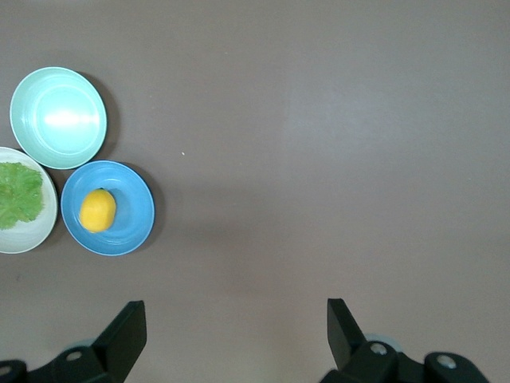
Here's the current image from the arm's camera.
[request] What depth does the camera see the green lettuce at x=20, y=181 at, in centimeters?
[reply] Roughly 61.9 cm from the viewpoint.
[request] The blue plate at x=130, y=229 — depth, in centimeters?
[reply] Estimated at 64.6 cm.
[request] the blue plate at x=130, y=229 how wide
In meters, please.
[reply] I'd say 0.198 m.
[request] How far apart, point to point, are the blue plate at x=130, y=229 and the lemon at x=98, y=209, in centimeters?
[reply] Roughly 8.2 cm in a straight line.
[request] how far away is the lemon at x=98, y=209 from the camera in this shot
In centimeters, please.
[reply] Around 58.8 cm.
